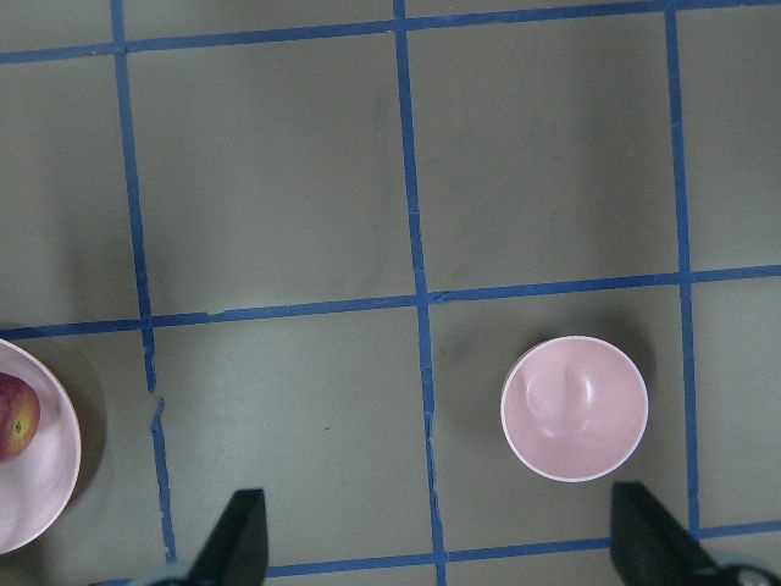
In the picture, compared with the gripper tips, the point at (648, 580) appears lower.
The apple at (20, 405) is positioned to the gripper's left.
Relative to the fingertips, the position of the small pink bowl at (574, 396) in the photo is higher.
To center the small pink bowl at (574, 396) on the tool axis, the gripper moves 5.8 inches to the right and 2.7 inches down.
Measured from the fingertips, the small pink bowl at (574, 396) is 15.0 inches away.
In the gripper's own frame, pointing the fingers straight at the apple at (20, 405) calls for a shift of 12.4 inches to the left and 2.4 inches down.
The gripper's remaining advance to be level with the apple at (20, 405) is 11.2 inches.
